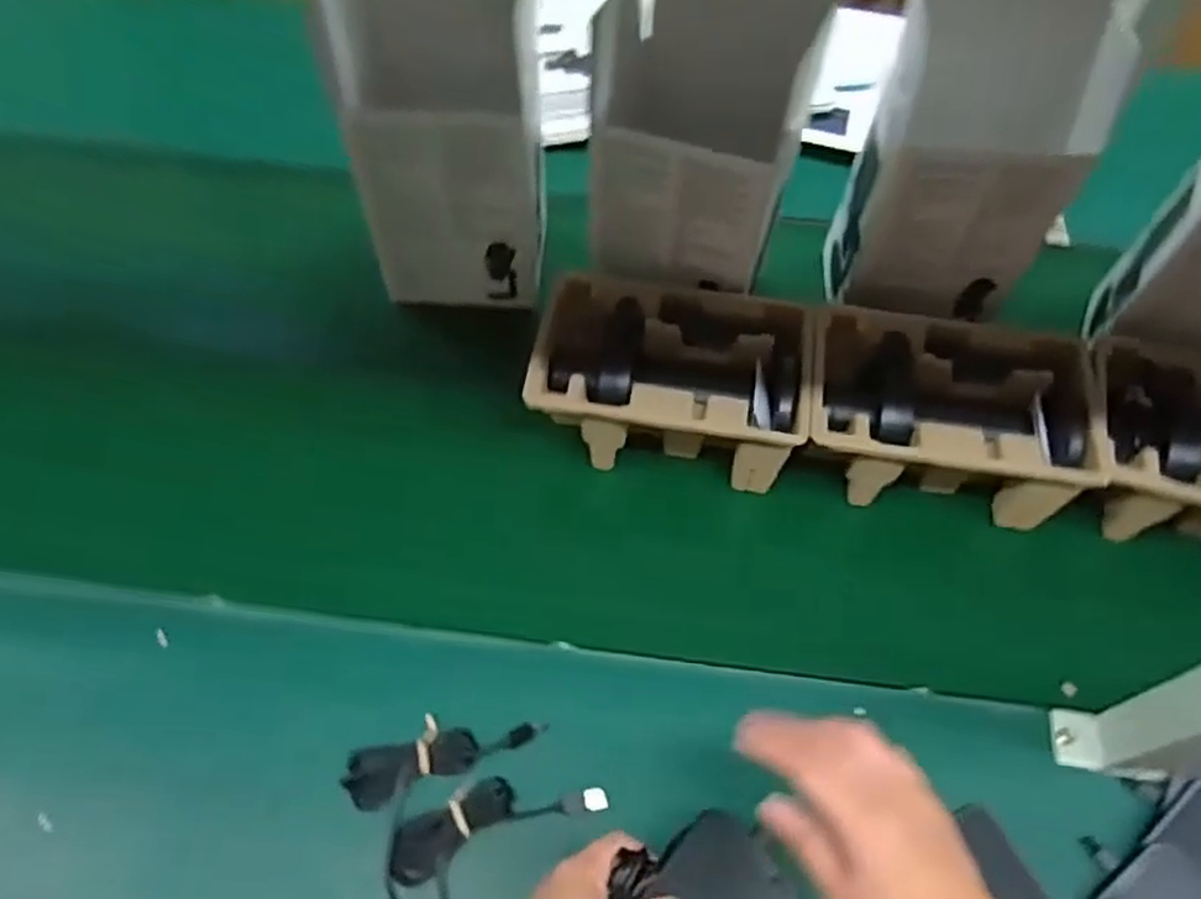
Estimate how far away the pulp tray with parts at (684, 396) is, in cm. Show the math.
Edges: (529, 360), (809, 402)
Physical span ≈ 24.5 cm
Span in pixels = √((809 − 529)² + (402 − 360)²) = 283 px
Focal length ≈ 830 px
Depth = focal length × physical span / span in pixels = 830 × 24.5 / 283 = 71.9 cm
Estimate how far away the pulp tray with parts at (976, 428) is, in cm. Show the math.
Edges: (812, 402), (1105, 441)
Physical span ≈ 25.1 cm
Span in pixels = √((1105 − 812)² + (441 − 402)²) = 296 px
Depth = focal length × physical span / span in pixels = 830 × 25.1 / 296 = 70.4 cm
